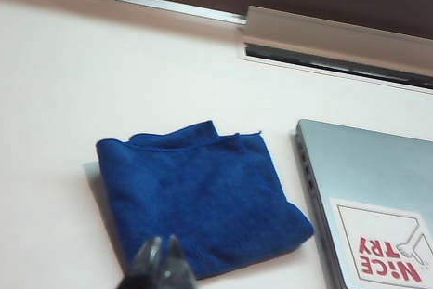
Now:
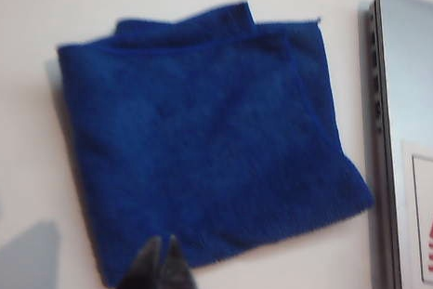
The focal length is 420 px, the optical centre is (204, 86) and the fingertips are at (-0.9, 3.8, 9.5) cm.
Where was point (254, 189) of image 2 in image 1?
[230, 225]
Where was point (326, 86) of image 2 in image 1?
[272, 170]
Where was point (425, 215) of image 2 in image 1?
[353, 239]
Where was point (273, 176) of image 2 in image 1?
[243, 218]
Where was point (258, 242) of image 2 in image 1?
[238, 255]
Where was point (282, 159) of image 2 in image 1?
[247, 210]
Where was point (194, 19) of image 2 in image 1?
[179, 131]
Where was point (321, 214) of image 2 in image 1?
[279, 235]
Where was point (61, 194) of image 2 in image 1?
[97, 235]
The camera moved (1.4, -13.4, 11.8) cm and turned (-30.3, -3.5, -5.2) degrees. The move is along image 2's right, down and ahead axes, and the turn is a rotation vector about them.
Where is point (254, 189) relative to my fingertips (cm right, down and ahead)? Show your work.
Match in image 1: (230, 225)
Lens distortion: small
With the camera's turn undone = (230, 225) rotated by (30.3, 3.5, 5.2) degrees = (253, 0)
Parallax in y = 0 - 189 = -189 px
Pixels from centre = 0 - 86 = -86 px
Depth = (focal length * move down - pixels from centre * move ahead) / parallax = (420 * (-13.4) - (-86) * 11.8) / (-189) = (-5628 - (-1014.8)) / (-189) = -4613.2 / (-189) = 24.4 cm
Right of the camera = (x - centre x) * depth / focal length = (254 - 204) * 24.4 / 420 = 2.9 cm
Down from the camera = (y - centre y) * depth / focal length = (189 - 86) * 24.4 / 420 = 6.0 cm
From the fingertips = (right, down, depth) - fingertips = (2.9, 6.0, 24.4) - (-0.9, 3.8, 9.5) = (3.8, 2.2, 14.9) cm
Between the fingers? no
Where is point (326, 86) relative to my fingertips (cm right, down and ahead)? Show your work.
Match in image 1: (272, 170)
Lens distortion: small
With the camera's turn undone = (272, 170) rotated by (30.3, 3.5, 5.2) degrees = (304, -51)
Parallax in y = -51 - 86 = -137 px
Pixels from centre = -51 - 86 = -137 px
Depth = (focal length * move down - pixels from centre * move ahead) / parallax = (420 * (-13.4) - (-137) * 11.8) / (-137) = (-5628 - (-1616.6)) / (-137) = -4011.4 / (-137) = 29.3 cm
Right of the camera = (x - centre x) * depth / focal length = (326 - 204) * 29.3 / 420 = 8.5 cm
Down from the camera = (y - centre y) * depth / focal length = (86 - 86) * 29.3 / 420 = 0.0 cm
From the fingertips = (right, down, depth) - fingertips = (8.5, 0.0, 29.3) - (-0.9, 3.8, 9.5) = (9.4, -3.8, 19.8) cm
Between the fingers? no
